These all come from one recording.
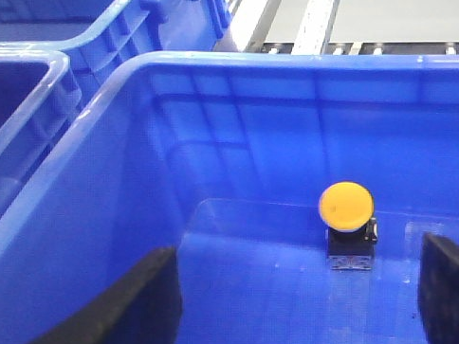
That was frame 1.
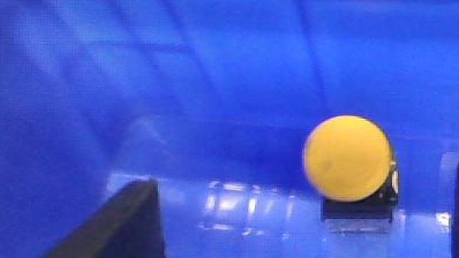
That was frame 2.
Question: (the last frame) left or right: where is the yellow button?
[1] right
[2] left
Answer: [1]

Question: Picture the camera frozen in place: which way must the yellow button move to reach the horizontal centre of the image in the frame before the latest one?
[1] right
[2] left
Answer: [2]

